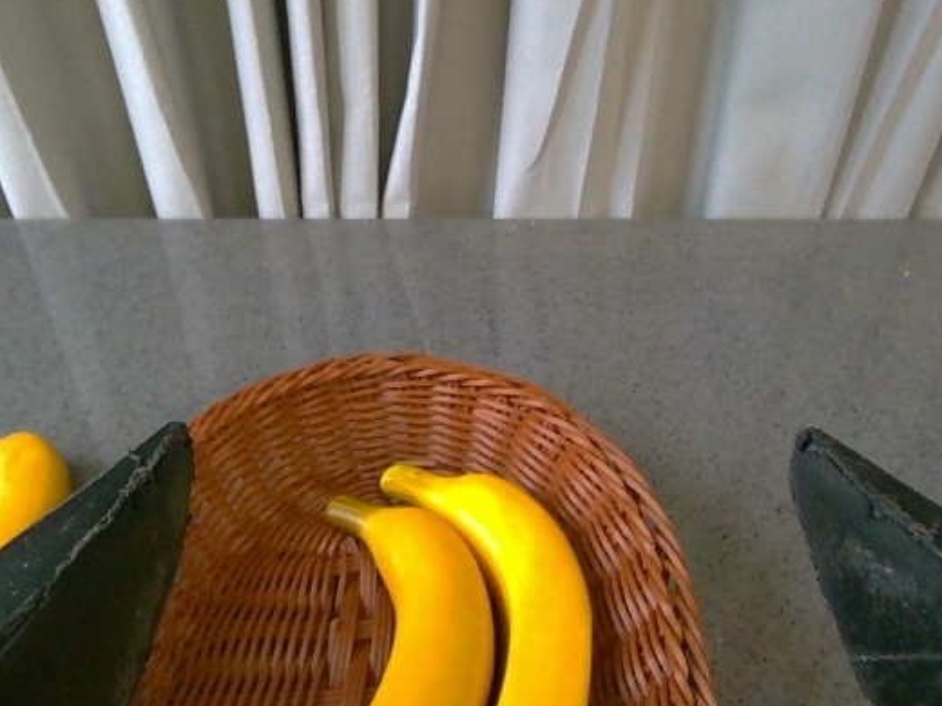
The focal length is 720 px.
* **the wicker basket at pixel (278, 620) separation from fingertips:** 27 cm.
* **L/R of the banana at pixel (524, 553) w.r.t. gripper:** Right.
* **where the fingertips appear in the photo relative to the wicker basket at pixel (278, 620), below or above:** Above.
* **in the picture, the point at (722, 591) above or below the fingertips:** Below.
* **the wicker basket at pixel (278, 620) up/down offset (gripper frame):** Down: 22 cm.
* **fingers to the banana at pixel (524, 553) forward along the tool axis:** 13 cm.
